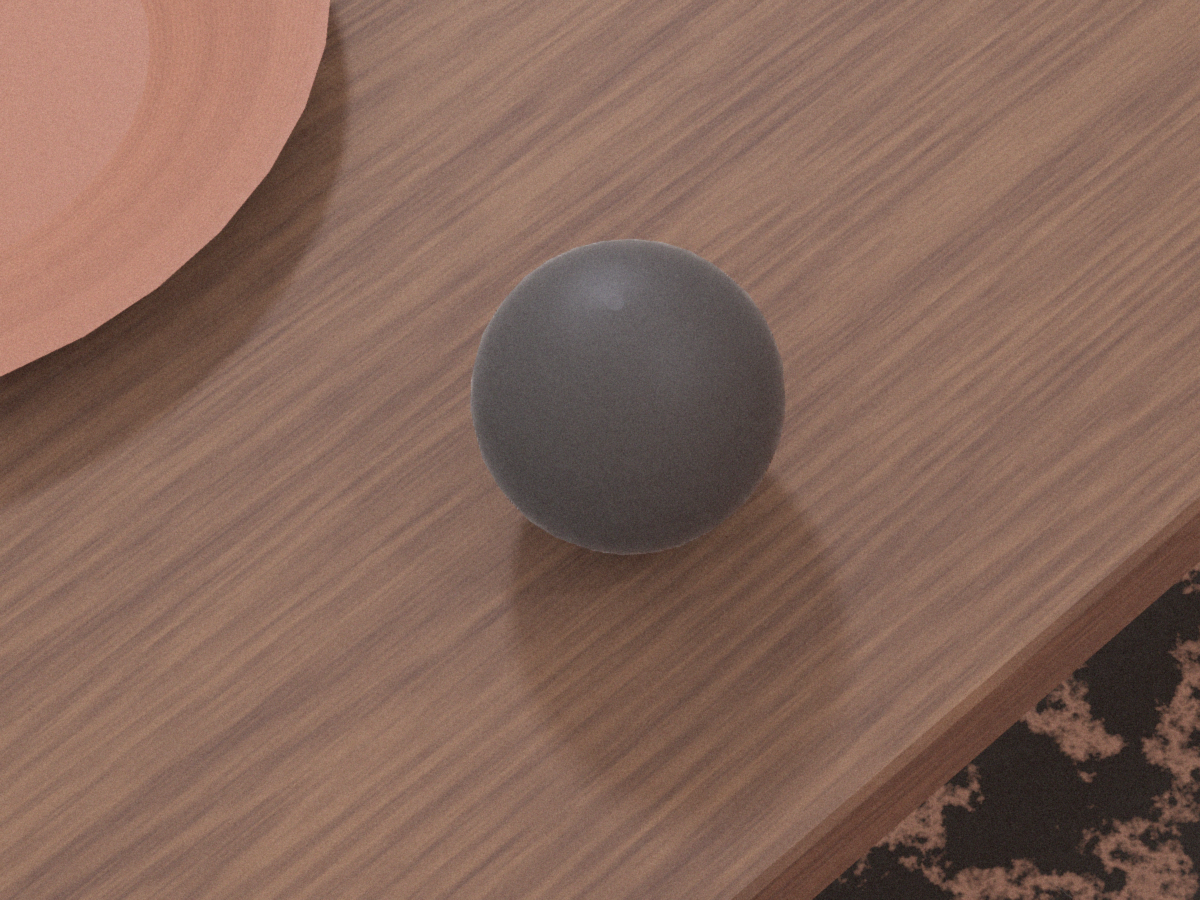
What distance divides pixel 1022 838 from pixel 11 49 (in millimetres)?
678

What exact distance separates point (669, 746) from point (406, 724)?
2.21 inches

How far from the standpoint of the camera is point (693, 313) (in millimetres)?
531

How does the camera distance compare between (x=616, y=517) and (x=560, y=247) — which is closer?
(x=616, y=517)

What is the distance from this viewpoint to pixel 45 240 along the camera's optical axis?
629 millimetres

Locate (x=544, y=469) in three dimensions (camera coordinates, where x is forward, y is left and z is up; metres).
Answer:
(0.533, 0.011, -0.004)

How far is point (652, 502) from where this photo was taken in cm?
53.3

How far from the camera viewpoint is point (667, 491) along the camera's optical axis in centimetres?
53.2

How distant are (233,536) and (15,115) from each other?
0.456 feet

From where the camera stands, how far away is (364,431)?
1.965ft

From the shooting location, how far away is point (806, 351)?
1.972 feet

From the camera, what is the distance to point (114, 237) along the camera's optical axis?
2.035 ft

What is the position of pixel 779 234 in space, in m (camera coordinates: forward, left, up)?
(0.620, -0.042, 0.051)

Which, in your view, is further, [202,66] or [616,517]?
[202,66]

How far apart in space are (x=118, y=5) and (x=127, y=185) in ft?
0.209

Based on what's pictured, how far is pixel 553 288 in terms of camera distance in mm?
538

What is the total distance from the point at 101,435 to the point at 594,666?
0.131 m

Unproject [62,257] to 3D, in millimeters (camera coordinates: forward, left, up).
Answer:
(622, 127, 45)

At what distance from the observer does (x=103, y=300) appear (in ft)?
1.969

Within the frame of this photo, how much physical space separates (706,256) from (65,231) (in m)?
0.153
